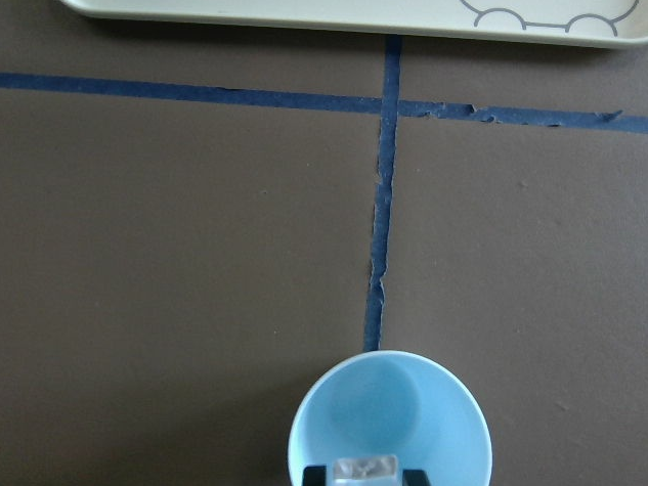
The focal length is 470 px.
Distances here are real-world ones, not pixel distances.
The straight-line distance between point (143, 465) and point (223, 71) is 23.1cm.
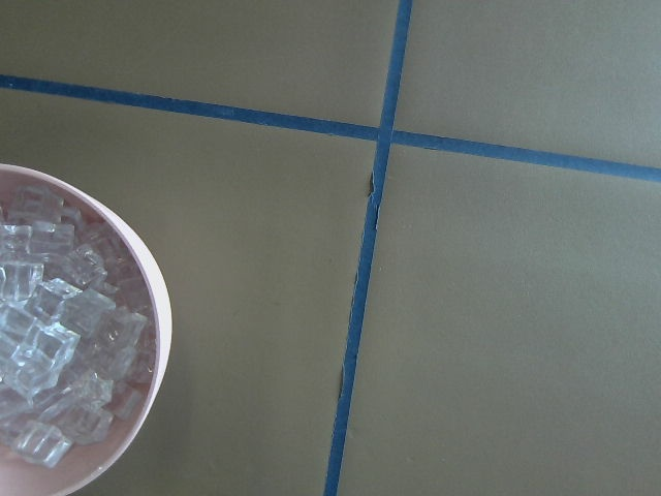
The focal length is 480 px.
The straight-line distance between point (197, 432) and point (327, 267) is 16.5cm.
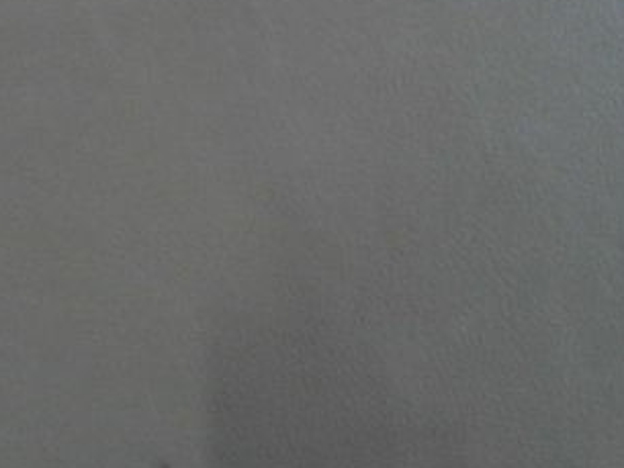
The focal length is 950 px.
The straight-line distance between point (485, 101) and point (307, 189) is 3.4cm.
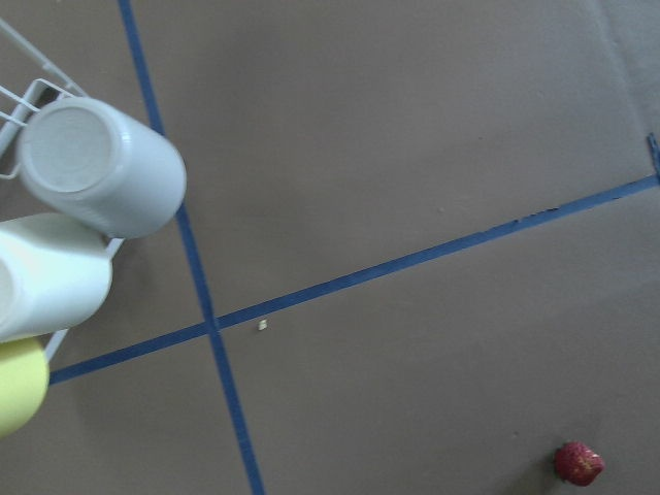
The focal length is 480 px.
The straight-line distance between point (640, 448) and point (609, 410) is 3.9cm.
